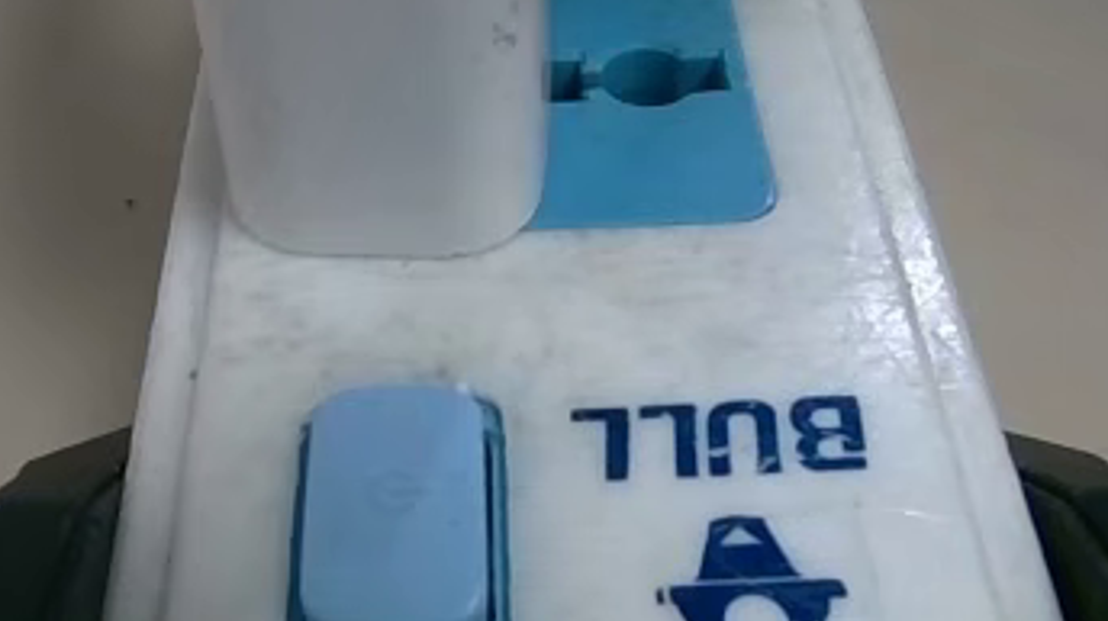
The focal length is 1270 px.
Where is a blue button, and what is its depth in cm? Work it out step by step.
Position in the image: (391, 548)
Edge pixels: (297, 529), (491, 529)
Size in pixels = 491 - 297 = 194 px
Real size ≈ 1.1 cm
Depth = focal length * real size / size in pixels = 1270 * 1.1 / 194 = 7.2 cm
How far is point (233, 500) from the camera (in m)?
0.078
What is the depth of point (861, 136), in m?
0.096
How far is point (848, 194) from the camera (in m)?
0.092
